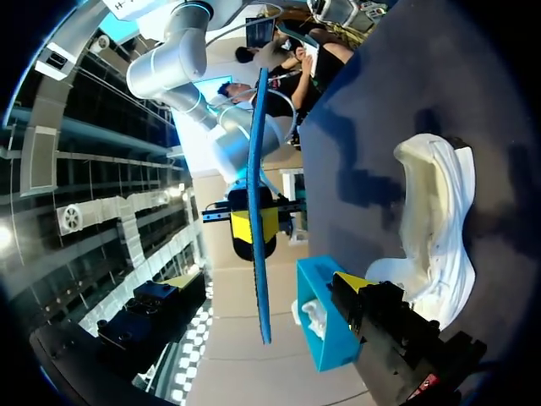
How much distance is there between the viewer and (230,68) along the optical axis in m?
1.673

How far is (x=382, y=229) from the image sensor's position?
13.78 inches

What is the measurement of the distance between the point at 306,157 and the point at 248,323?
2.200 meters

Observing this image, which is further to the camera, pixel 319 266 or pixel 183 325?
pixel 319 266

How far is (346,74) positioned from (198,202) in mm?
2298

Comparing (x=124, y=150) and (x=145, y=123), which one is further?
(x=145, y=123)

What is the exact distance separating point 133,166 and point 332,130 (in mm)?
6838

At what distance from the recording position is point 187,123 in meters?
1.497

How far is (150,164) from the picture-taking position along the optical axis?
232.13 inches

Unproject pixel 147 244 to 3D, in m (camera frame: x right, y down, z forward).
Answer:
(-4.654, 1.448, 5.619)

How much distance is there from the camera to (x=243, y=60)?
1.508 meters

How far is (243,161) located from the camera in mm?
376

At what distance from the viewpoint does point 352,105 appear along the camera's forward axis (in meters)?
0.394

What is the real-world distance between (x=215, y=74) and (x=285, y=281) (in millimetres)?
3002

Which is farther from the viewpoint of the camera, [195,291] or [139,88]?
[139,88]

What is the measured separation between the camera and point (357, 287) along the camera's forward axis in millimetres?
72

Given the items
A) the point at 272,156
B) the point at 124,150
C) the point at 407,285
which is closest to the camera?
the point at 407,285

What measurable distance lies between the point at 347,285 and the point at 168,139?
8.465m

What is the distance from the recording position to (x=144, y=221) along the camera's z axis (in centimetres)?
552.8

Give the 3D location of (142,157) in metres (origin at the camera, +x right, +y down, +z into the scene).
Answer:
(-4.795, -1.872, 5.370)

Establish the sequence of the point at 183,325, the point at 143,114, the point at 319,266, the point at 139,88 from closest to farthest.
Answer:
the point at 183,325
the point at 139,88
the point at 319,266
the point at 143,114

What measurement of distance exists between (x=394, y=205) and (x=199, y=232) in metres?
9.410

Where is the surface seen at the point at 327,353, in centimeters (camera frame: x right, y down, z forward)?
(17.0, 42.2, 36.8)
